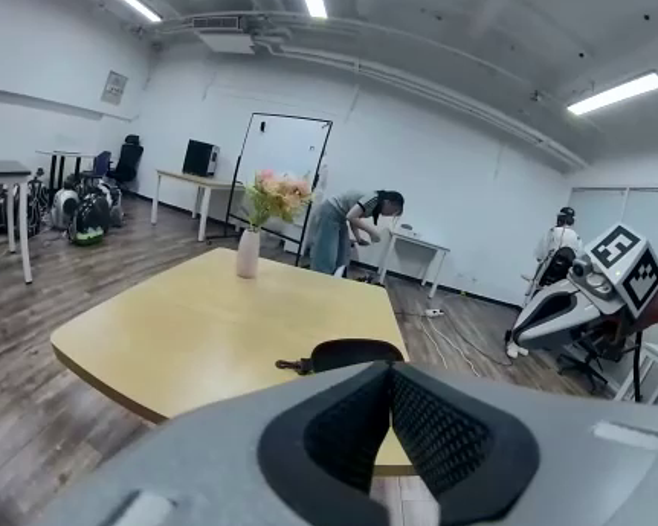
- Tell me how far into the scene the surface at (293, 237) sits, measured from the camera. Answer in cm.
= 352.7
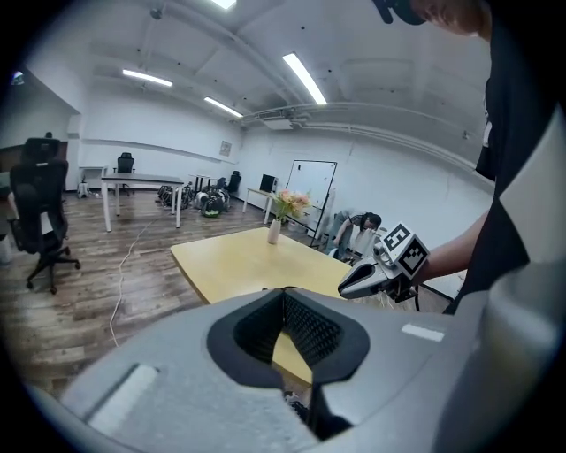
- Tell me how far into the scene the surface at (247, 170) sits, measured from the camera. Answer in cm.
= 528.2
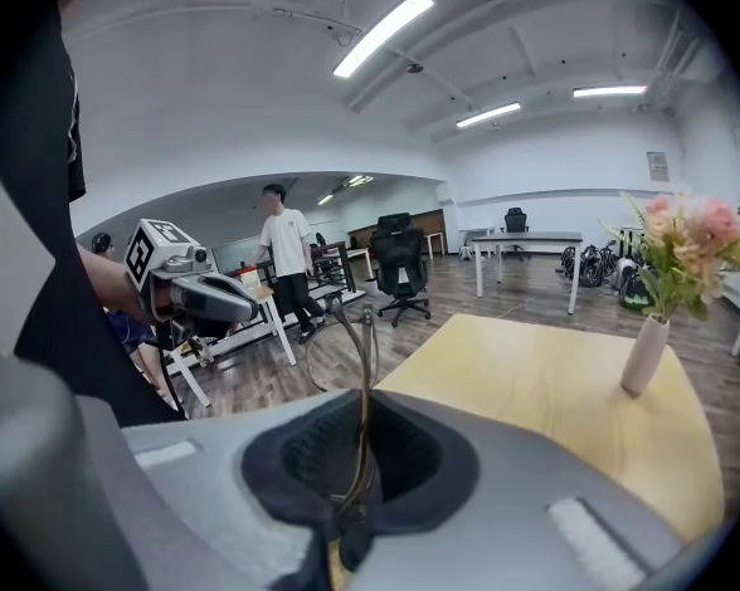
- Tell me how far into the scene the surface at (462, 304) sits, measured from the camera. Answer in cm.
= 238.4
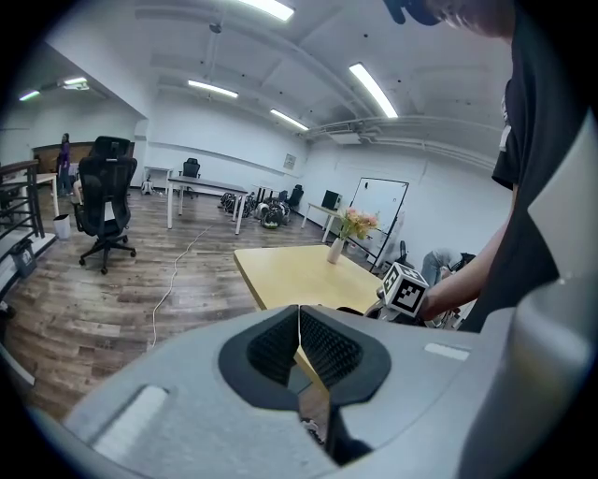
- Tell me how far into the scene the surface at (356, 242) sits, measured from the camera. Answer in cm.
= 333.5
